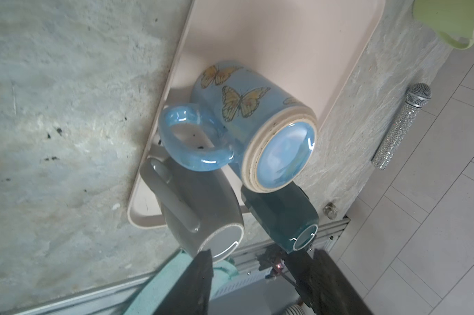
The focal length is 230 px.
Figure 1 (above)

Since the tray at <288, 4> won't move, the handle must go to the right in the image to meet it.
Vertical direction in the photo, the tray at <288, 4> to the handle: down.
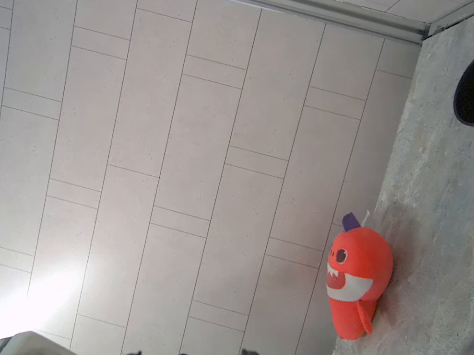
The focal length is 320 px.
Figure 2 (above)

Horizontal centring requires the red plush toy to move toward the left.
